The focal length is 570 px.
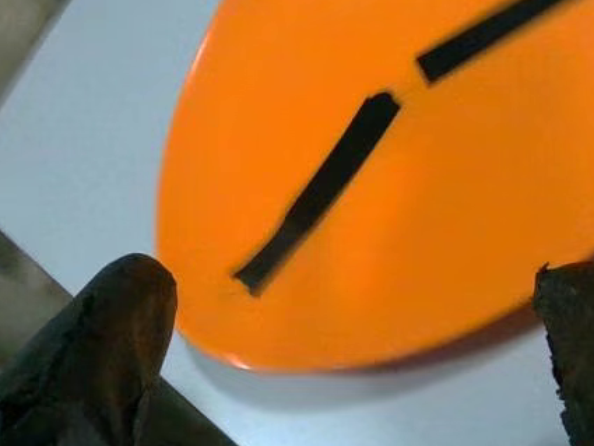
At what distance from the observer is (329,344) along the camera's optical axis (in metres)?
0.17

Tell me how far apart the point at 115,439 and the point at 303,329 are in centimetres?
11.0

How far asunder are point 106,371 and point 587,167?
0.12 m

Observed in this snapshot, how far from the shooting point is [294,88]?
9.66 inches

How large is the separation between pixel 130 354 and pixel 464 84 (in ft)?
0.47

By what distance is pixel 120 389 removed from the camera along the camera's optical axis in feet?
0.25

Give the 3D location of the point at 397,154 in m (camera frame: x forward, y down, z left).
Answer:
(0.192, -0.023, -0.034)

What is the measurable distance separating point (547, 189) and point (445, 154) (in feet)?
0.13

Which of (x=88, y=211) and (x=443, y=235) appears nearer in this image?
(x=443, y=235)

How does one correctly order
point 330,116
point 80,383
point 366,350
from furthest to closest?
1. point 330,116
2. point 366,350
3. point 80,383

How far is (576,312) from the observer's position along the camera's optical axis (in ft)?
0.28

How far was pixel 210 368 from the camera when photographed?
201 mm

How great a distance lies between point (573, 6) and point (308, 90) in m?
0.11

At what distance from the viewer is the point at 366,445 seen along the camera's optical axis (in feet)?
0.52

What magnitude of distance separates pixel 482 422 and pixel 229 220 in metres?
0.13

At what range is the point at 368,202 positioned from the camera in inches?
7.53

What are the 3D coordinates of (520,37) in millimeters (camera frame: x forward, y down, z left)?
(174, -58, -70)

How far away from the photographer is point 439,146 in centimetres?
18.0

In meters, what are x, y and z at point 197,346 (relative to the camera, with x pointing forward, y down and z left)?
(0.193, 0.041, 0.033)

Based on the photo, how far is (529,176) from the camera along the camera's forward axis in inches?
5.97

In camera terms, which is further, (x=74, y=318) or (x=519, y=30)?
(x=519, y=30)

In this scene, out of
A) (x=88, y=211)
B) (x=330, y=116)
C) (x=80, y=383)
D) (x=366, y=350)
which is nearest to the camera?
(x=80, y=383)

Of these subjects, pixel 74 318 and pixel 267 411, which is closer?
pixel 74 318
